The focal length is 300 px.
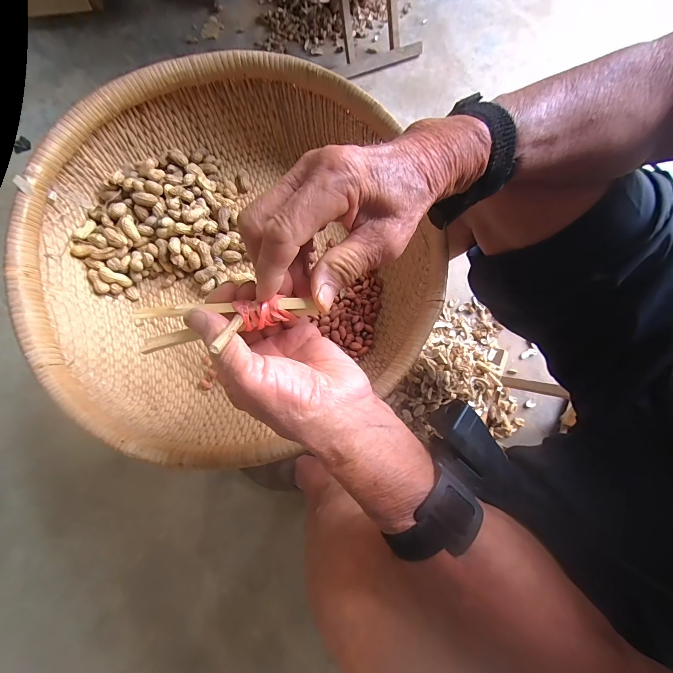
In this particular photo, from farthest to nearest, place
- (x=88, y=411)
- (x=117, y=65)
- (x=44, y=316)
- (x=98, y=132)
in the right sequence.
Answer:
(x=117, y=65)
(x=98, y=132)
(x=44, y=316)
(x=88, y=411)

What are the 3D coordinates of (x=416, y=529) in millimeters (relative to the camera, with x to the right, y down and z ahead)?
(48, 116, 182)

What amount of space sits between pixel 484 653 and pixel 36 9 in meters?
1.81

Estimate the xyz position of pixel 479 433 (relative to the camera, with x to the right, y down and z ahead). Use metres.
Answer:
(0.101, 0.068, 0.214)

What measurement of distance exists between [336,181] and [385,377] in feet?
0.65

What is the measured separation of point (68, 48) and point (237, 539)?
1.54 meters

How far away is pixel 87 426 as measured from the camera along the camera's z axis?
286 mm

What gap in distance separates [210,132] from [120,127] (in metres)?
0.11

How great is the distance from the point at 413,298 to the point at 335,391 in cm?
22.5

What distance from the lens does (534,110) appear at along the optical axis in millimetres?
212

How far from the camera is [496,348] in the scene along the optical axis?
30.17 inches

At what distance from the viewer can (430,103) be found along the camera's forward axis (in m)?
0.90

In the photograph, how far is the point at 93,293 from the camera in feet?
1.31

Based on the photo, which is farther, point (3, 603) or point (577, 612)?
point (3, 603)

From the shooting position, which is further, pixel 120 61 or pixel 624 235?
pixel 120 61

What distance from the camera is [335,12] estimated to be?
926 millimetres

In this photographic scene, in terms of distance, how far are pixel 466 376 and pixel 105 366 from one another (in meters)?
0.64

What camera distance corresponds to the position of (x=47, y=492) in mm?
707

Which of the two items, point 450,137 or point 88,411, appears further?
point 88,411

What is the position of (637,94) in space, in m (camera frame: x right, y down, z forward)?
(0.219, -0.176, 0.221)

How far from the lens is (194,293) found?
0.43 m

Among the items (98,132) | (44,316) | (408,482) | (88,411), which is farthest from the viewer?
(98,132)

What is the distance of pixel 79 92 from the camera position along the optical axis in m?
0.91
